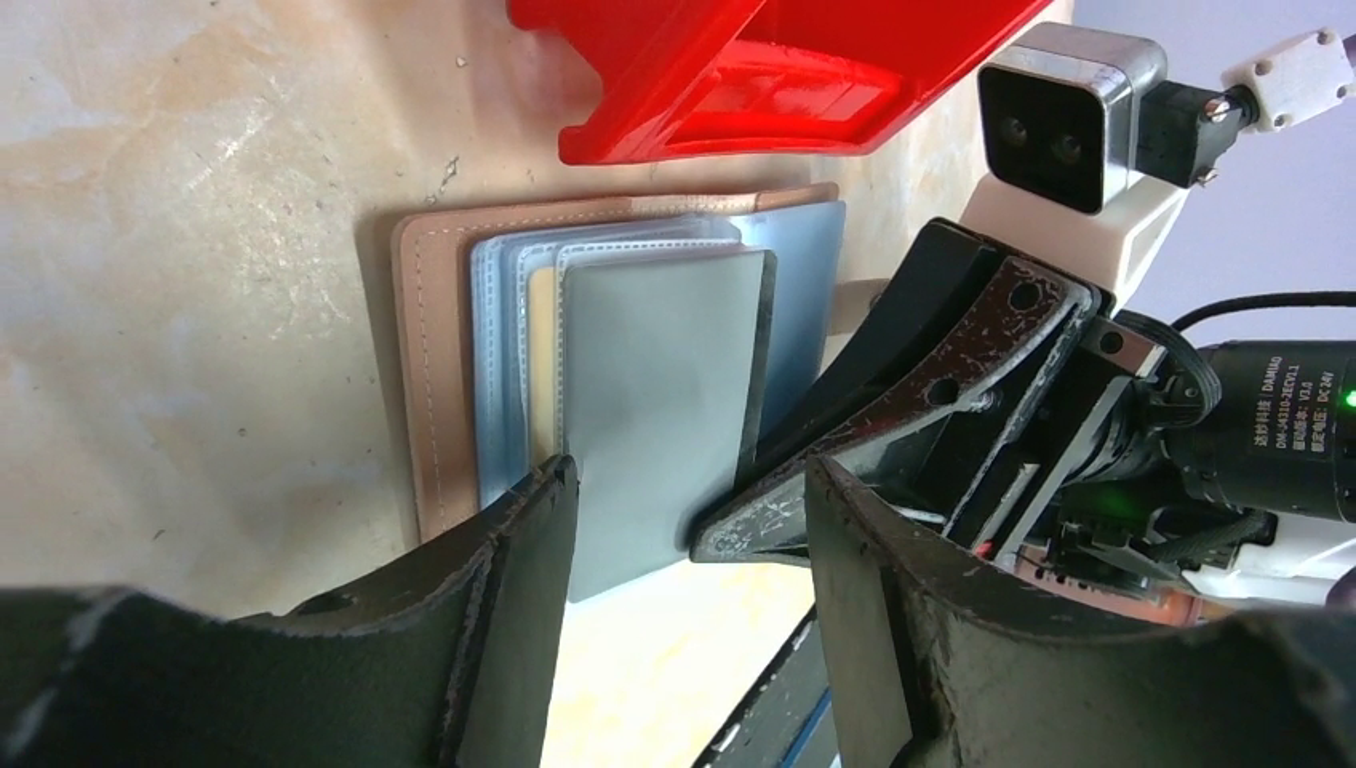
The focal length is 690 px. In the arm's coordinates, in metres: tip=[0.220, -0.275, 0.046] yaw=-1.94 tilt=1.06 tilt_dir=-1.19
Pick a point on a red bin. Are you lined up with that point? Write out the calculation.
Red bin: at (736, 76)
Going straight down, the gripper lands at: (619, 454)
Gap right in the image ≈ -0.002 m
Gap up in the image ≈ 0.077 m
Image right, in the arm's axes = (cos(yaw), sin(yaw)) = (cos(-1.94), sin(-1.94)) = (-0.361, -0.933)
Image up, in the arm's axes = (-sin(yaw), cos(yaw)) = (0.933, -0.361)
Move = gap right * image right + gap up * image up = -0.002 * (-0.361, -0.933) + 0.077 * (0.933, -0.361) = (0.073, -0.026) m
New position = tip + move = (0.220, -0.275) + (0.073, -0.026) = (0.293, -0.301) m
Length of the move = sqrt(0.073^2 + (-0.026)^2) = 0.077 m
Lined up (within 0.02 m)? 0.077 >= 0.02, so no
